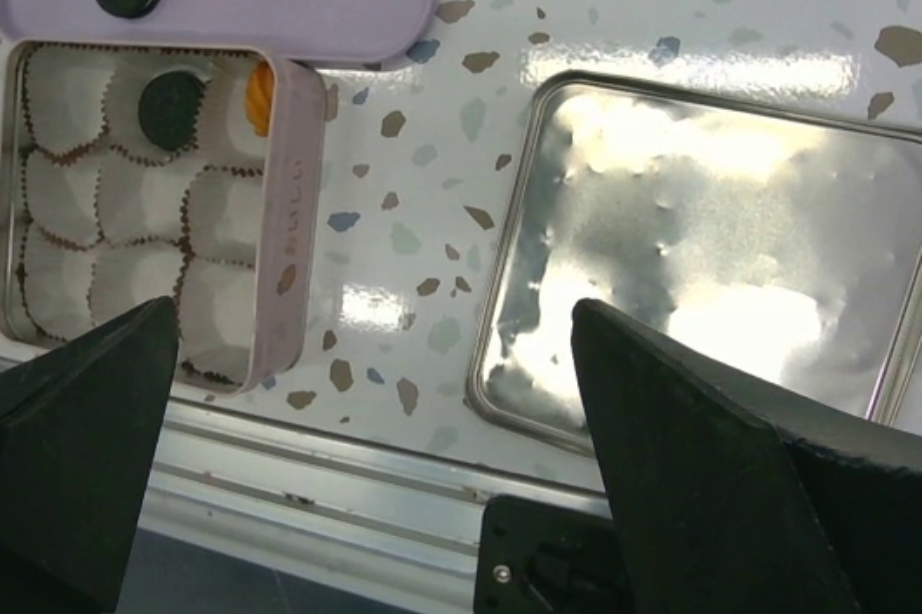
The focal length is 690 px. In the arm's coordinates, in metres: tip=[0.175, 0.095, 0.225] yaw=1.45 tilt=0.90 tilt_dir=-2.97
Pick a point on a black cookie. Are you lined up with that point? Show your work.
Black cookie: pixel (127, 4)
Spot straight below the gripper: (523, 256)
Gap right in the picture ~ -0.233 m
Gap up in the picture ~ 0.148 m
Picture right, in the arm's axes = (cos(yaw), sin(yaw)) = (cos(1.45), sin(1.45)) = (0.121, 0.993)
Picture up, in the arm's axes = (-sin(yaw), cos(yaw)) = (-0.993, 0.121)
Move = gap right * picture right + gap up * picture up = -0.233 * (0.121, 0.993) + 0.148 * (-0.993, 0.121) = (-0.175, -0.213) m
New position = tip + move = (0.175, 0.095) + (-0.175, -0.213) = (0.000, -0.118) m
Distance to move = sqrt((-0.175)**2 + (-0.213)**2) = 0.276 m
Lined up (within 0.02 m)? 0.276 >= 0.02, so no
